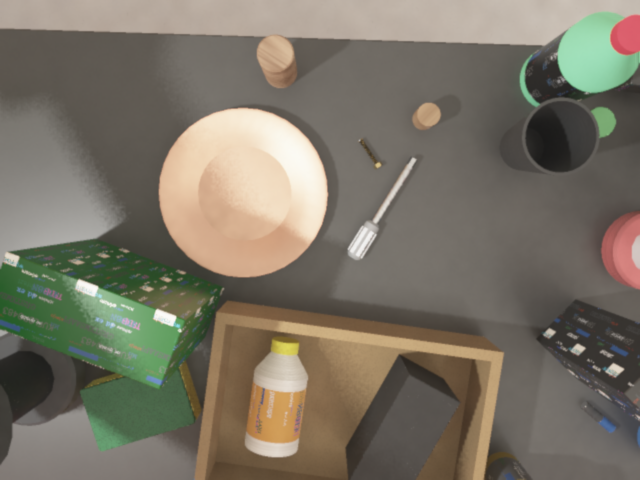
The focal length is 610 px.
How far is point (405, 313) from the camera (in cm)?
70.7
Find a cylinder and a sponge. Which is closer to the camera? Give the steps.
Cylinder: pixel (277, 60), depth ≈ 60.4 cm
Sponge: pixel (139, 407), depth ≈ 67.4 cm
Comparison: 60.4 < 67.4
Closer to the camera: cylinder
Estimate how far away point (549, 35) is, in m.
1.39
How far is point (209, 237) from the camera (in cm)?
69.3
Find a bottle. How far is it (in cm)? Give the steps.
Pixel: (584, 59)
Endpoints: (570, 27), (597, 93)
Size in the image = √((597 − 570)² + (93 − 27)²) = 71 px
Real size ≈ 6.5 cm
Depth = focal length × real size / size in the image = 610 × 6.5 / 71 = 55.8 cm
